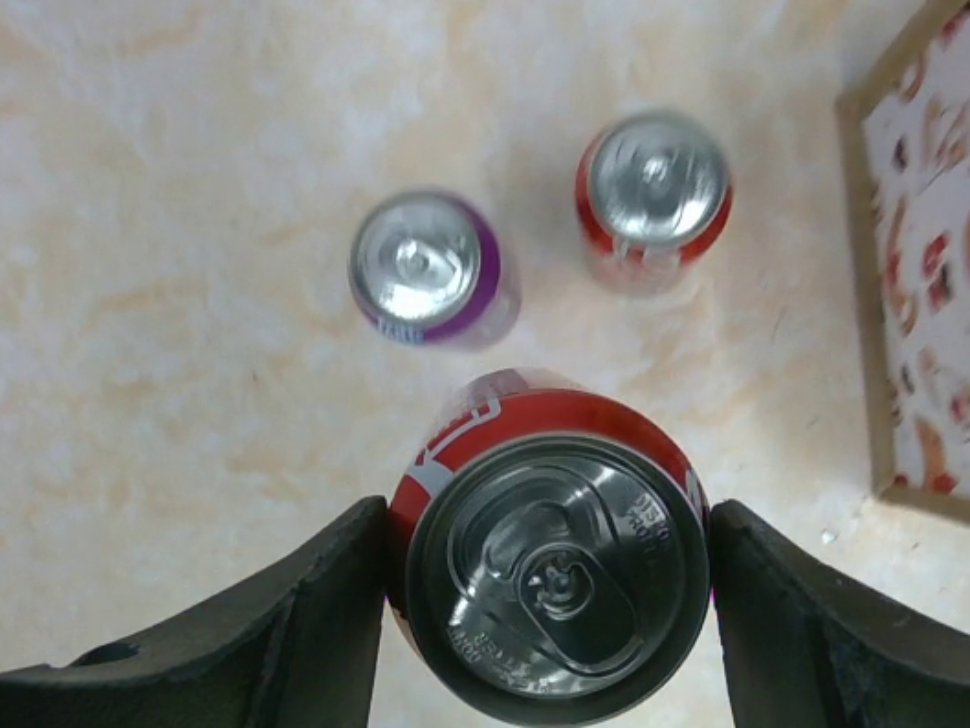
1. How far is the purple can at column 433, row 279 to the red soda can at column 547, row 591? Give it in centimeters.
about 19 cm
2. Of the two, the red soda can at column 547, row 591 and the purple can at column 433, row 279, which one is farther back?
the purple can
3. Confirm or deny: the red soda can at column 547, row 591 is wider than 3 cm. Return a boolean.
true
